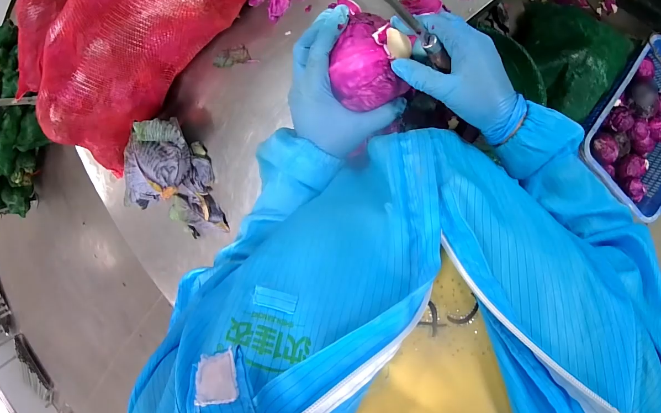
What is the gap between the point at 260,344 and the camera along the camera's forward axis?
18.6cm

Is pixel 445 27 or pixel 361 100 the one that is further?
pixel 361 100

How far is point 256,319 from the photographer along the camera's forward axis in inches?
7.80

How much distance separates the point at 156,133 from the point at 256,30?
0.297 meters

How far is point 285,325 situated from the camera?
0.195 metres

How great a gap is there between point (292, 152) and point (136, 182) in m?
0.525

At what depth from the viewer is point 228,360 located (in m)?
0.156

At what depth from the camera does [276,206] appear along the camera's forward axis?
376 millimetres

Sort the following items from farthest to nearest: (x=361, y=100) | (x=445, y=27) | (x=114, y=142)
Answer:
1. (x=114, y=142)
2. (x=361, y=100)
3. (x=445, y=27)

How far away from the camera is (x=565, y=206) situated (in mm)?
292

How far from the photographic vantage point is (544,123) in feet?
0.889

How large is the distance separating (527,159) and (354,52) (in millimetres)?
194

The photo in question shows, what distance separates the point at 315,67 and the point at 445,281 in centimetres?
22.8

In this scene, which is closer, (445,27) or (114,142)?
(445,27)

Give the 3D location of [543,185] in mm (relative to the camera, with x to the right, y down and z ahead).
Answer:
(214, -21, 298)

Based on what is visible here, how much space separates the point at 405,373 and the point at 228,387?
94 mm

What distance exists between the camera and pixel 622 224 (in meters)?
0.279

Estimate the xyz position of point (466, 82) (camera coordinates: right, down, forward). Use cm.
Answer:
(11.8, -11.2, 27.2)

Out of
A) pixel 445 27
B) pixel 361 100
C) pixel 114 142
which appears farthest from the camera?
pixel 114 142

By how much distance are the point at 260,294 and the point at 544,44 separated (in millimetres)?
1228

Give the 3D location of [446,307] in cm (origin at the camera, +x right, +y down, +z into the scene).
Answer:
(7.0, 6.3, 19.5)

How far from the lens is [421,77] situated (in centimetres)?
28.3
